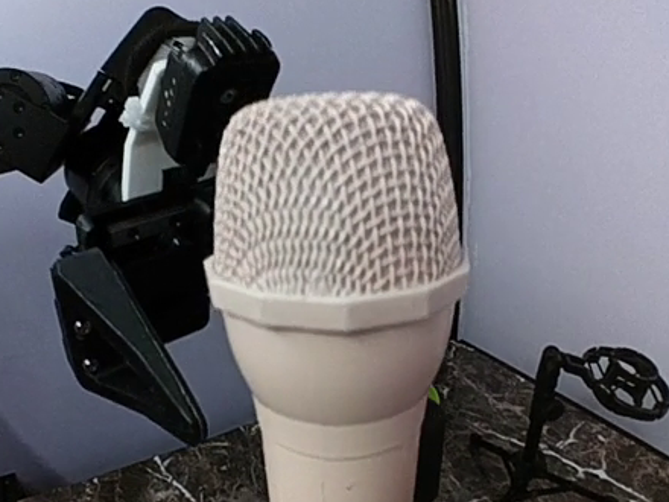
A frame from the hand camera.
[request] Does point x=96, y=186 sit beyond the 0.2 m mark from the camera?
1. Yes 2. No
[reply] 1
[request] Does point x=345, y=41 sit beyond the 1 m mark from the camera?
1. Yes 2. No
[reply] 2
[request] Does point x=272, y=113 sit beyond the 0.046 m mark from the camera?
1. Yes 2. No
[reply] 1
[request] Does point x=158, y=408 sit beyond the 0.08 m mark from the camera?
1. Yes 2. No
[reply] 1
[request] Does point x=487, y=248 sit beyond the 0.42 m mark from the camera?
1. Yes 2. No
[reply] 1
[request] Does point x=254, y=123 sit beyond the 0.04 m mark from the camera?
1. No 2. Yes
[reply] 2
